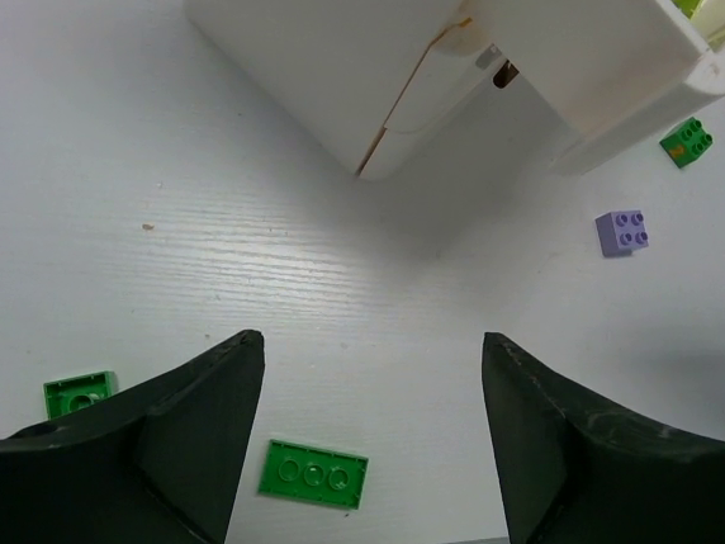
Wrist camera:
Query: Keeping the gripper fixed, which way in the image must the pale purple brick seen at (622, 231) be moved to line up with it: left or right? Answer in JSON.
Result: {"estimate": "left"}
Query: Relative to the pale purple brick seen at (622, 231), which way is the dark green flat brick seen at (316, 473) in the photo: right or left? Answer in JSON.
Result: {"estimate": "left"}
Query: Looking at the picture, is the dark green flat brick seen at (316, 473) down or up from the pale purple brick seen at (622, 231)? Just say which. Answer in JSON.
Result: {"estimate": "down"}
